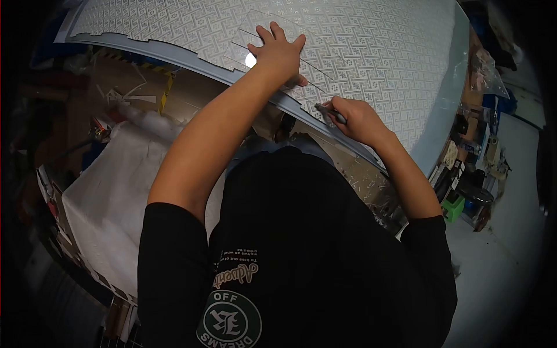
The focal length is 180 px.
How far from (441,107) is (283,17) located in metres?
0.78

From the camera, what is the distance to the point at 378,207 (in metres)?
1.73

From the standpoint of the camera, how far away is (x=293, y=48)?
10.95 inches

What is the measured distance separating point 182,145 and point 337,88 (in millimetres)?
371

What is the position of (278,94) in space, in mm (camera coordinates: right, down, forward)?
(0, -184, 398)

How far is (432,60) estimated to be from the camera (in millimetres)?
353

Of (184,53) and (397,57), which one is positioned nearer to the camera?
(184,53)

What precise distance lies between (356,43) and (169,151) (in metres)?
0.48

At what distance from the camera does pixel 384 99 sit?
407mm

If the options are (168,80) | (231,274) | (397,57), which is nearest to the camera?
(231,274)

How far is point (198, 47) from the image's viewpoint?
316 millimetres

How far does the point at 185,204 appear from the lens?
189mm

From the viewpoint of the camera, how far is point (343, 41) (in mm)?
340

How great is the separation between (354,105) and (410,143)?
33.4cm

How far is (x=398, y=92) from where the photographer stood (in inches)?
15.76

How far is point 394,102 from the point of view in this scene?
410 millimetres

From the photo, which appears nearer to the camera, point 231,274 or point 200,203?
point 231,274

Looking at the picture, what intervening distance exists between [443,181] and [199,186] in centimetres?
91.0

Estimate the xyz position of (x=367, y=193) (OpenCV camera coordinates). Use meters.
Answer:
(0.901, 0.222, 1.640)

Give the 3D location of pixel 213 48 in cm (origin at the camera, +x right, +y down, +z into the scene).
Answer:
(-15.1, -28.7, 32.3)

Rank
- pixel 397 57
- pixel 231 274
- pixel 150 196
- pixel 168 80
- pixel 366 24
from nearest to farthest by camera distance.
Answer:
pixel 231 274
pixel 150 196
pixel 366 24
pixel 397 57
pixel 168 80

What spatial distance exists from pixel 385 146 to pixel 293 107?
229 mm

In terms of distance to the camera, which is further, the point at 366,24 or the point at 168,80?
the point at 168,80
